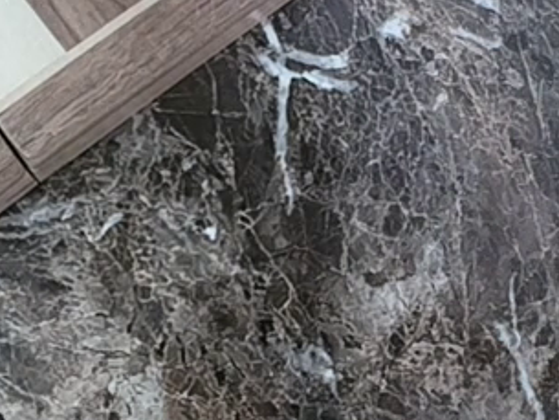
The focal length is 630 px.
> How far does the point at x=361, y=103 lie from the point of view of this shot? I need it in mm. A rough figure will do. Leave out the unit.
214
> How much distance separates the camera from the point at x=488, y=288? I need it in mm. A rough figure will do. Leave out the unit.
220
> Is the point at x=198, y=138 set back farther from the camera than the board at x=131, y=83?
Yes.
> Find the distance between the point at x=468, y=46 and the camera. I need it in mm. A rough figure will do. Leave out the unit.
228
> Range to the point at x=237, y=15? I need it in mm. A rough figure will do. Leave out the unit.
180
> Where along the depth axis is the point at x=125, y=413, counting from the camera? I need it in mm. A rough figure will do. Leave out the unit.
184
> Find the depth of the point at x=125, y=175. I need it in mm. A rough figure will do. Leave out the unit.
191
